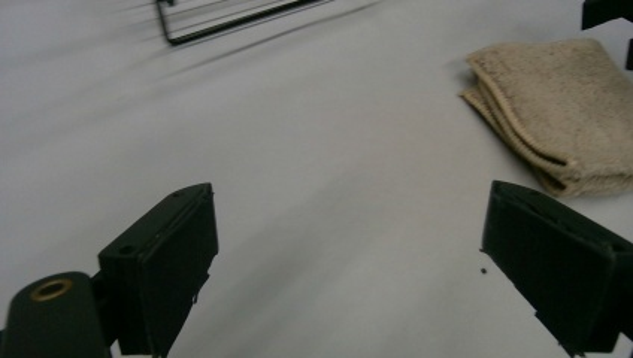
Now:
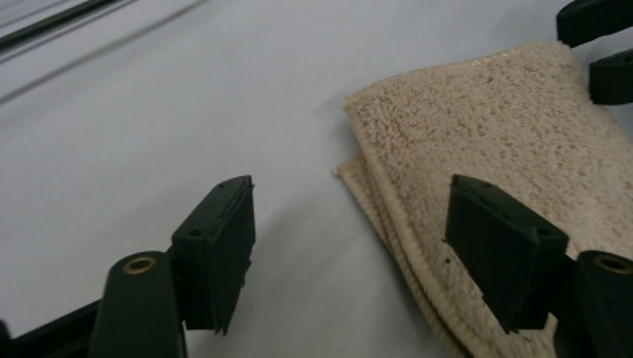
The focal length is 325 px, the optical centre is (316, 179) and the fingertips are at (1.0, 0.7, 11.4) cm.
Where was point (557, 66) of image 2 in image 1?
[594, 51]
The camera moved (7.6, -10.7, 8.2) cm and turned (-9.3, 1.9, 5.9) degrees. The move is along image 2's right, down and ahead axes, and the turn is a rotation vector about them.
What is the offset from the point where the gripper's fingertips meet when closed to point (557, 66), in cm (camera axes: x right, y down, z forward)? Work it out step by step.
Same point in image 1: (594, 51)
Lens distortion: small
With the camera's turn undone = (594, 51) rotated by (9.3, -1.9, -5.9) degrees = (581, -40)
Shift in y = -40 - 66 = -106 px
Pixels from centre = -40 - 179 = -219 px
Depth = (focal length * move down - pixels from centre * move ahead) / shift = (325 * (-10.7) - (-219) * 8.2) / (-106) = (-3477.5 - (-1795.8)) / (-106) = -1681.7 / (-106) = 15.9 cm
Right of the camera = (x - centre x) * depth / focal length = (557 - 316) * 15.9 / 325 = 11.8 cm
Down from the camera = (y - centre y) * depth / focal length = (66 - 179) * 15.9 / 325 = -5.5 cm
From the fingertips = (right, down, depth) - fingertips = (11.8, -5.5, 15.9) - (1.0, 0.7, 11.4) = (10.8, -6.2, 4.5) cm
Would closing now pinch that exact spot? no
